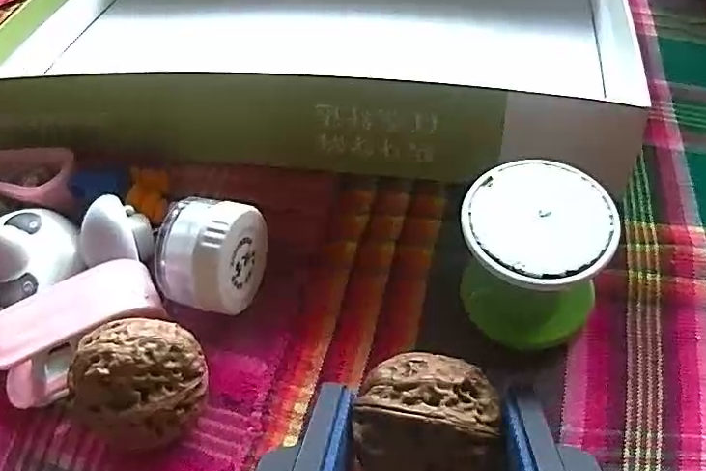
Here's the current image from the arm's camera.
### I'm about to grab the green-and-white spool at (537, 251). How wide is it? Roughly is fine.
Around 30 mm, I'd say.

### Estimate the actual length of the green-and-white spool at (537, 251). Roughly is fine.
Somewhere around 44 mm.

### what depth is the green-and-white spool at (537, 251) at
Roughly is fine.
Close to 118 mm.

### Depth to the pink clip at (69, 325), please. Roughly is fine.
Roughly 117 mm.

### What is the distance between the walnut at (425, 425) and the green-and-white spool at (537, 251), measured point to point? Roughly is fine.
The distance is about 41 mm.

